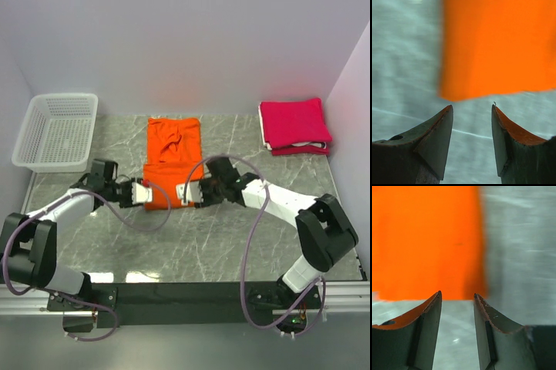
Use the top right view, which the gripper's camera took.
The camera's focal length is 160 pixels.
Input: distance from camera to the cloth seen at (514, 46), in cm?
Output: 21 cm
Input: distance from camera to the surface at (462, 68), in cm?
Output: 20 cm
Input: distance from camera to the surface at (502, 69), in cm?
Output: 22 cm
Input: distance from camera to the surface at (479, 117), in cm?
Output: 25 cm
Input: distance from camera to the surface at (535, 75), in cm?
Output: 25 cm
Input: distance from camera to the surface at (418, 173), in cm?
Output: 7 cm
